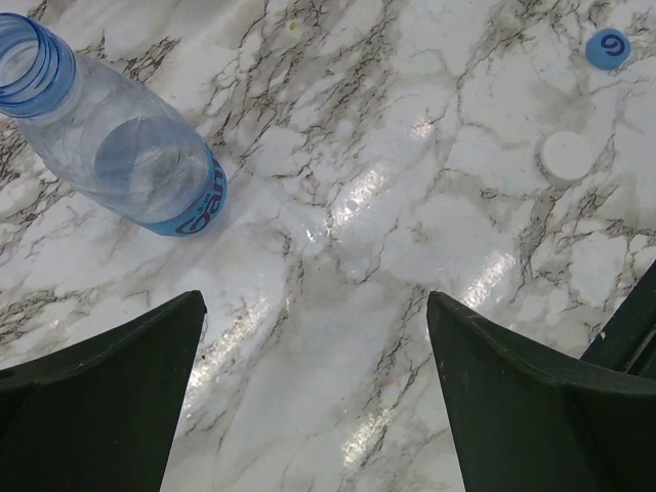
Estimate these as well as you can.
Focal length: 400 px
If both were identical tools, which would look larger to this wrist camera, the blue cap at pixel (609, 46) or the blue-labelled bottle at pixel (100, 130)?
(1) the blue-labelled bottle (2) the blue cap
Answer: 1
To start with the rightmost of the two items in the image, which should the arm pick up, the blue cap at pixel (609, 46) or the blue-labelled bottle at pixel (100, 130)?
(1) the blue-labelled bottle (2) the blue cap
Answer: 2
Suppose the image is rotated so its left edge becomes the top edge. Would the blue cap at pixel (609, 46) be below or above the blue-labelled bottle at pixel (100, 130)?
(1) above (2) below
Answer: 2
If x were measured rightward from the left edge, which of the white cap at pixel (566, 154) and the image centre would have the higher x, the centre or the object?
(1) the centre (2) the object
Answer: 2
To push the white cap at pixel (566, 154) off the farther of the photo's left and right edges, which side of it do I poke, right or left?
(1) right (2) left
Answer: 1
